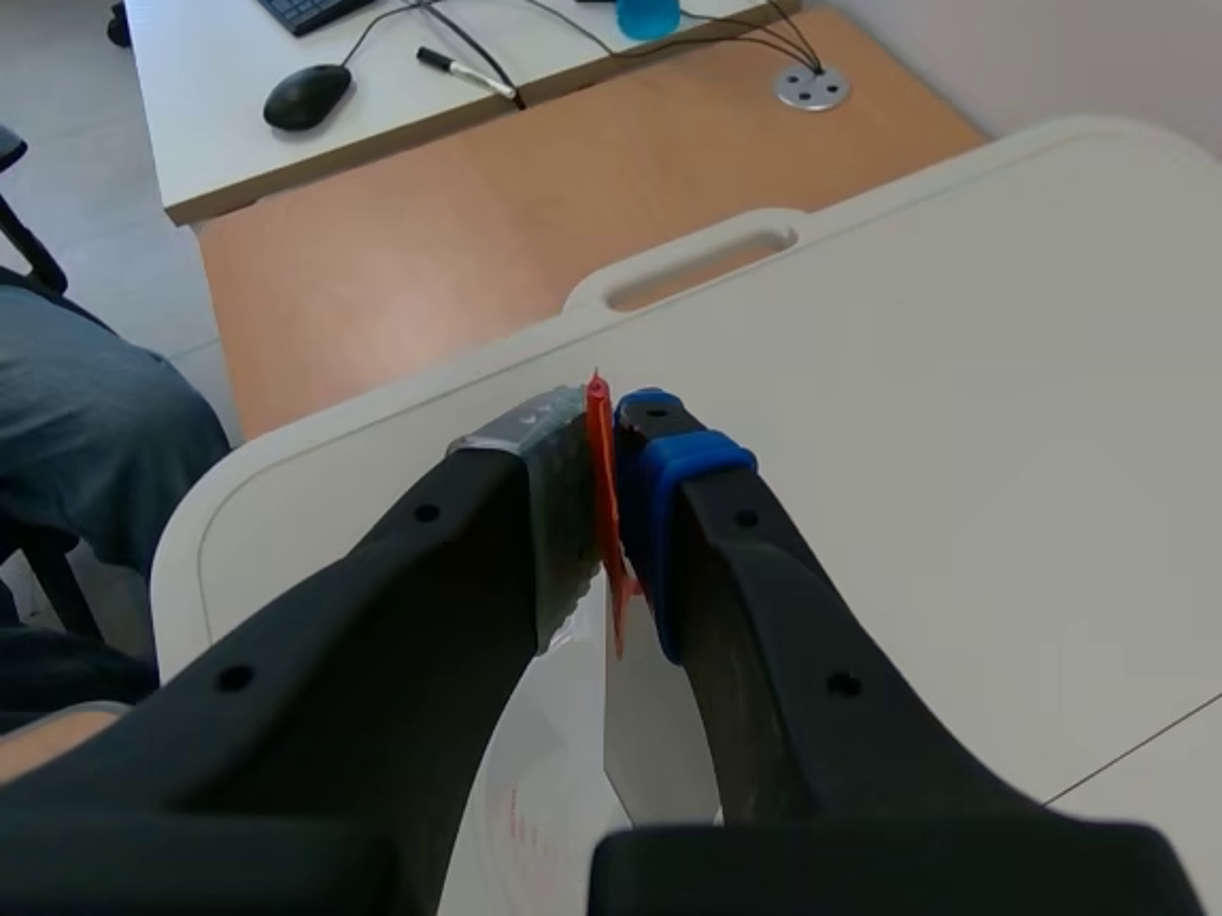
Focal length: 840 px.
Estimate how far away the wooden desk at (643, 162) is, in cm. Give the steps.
Physical size ≈ 68.5 cm
Opposite edges: (222, 333), (896, 61)
Apparent size = √((896 − 222)² + (333 − 61)²) = 727 px
Depth = focal length × physical size ÷ apparent size = 840 × 68.5 ÷ 727 = 79.1 cm
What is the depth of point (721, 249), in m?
0.426
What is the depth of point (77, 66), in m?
2.145
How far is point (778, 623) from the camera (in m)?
0.072
